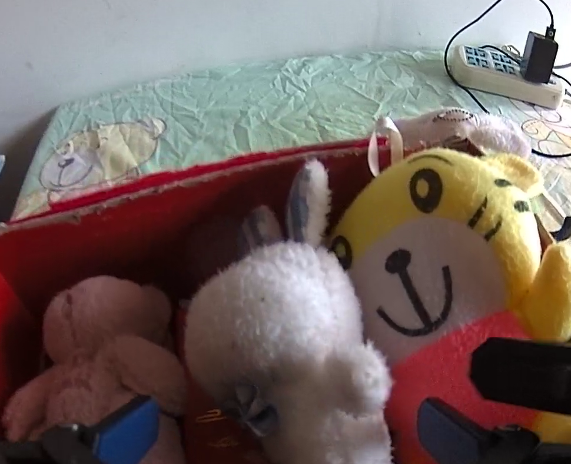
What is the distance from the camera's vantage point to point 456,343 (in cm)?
16.8

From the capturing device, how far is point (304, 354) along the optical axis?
14.4cm

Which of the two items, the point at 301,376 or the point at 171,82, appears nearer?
the point at 301,376

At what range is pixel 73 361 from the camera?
0.591 ft

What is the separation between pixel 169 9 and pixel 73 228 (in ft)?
1.43

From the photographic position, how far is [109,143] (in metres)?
0.47

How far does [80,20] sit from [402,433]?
1.960ft

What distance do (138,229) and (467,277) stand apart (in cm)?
16.5

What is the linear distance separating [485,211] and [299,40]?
1.691 feet

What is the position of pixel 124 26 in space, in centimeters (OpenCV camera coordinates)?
(-21.7, -28.7, 52.4)

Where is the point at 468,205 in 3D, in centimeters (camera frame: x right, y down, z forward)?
(7.5, -1.3, 17.1)

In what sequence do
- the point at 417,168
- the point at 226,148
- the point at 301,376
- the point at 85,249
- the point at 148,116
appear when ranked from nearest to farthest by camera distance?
the point at 301,376 < the point at 417,168 < the point at 85,249 < the point at 226,148 < the point at 148,116

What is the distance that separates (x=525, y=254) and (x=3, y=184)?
29.17 inches

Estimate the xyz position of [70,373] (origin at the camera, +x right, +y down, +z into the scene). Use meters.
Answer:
(-0.098, 0.061, 0.173)

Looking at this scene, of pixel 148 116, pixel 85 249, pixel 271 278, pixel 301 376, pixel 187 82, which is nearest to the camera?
pixel 301 376

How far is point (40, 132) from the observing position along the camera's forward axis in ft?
1.93

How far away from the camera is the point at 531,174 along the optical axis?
0.19m

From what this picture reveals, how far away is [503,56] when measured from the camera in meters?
0.56

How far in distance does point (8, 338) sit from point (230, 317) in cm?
14.9

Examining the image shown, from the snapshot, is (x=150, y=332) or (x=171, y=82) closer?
(x=150, y=332)

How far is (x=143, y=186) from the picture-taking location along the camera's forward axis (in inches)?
8.48

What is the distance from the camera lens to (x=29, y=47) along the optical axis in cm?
49.7
